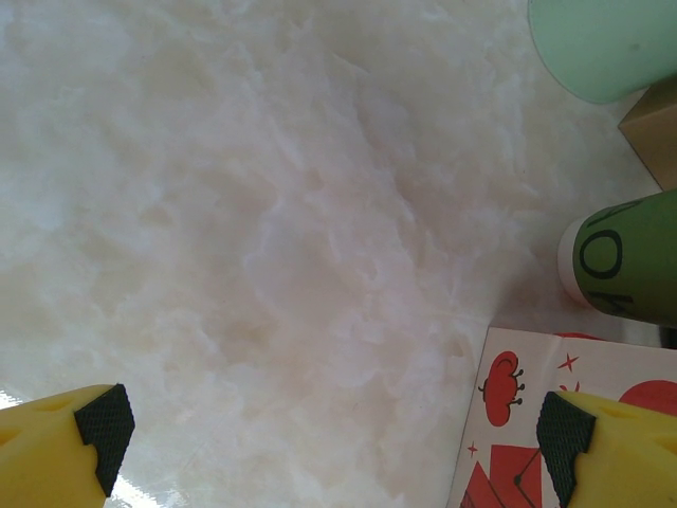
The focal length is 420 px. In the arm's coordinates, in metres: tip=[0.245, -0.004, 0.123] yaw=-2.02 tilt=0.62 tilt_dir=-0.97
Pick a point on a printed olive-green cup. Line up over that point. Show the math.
Printed olive-green cup: pixel (617, 256)
Where the gripper would land: (255, 344)
Gap right in the picture ≈ 0.178 m
Gap up in the picture ≈ 0.045 m
Picture right, in the arm's axes = (cos(yaw), sin(yaw)) = (cos(-2.02), sin(-2.02)) = (-0.434, -0.901)
Picture up, in the arm's axes = (-sin(yaw), cos(yaw)) = (0.901, -0.434)
Move = gap right × picture right + gap up × picture up = 0.178 × (-0.434, -0.901) + 0.045 × (0.901, -0.434) = (-0.037, -0.180) m
Target = tip + move = (0.245, -0.004) + (-0.037, -0.180) = (0.208, -0.184) m
Distance to move = √((-0.037)² + (-0.180)²) = 0.184 m
Lined up already (within 0.02 m)? 0.184 ≥ 0.02, so no
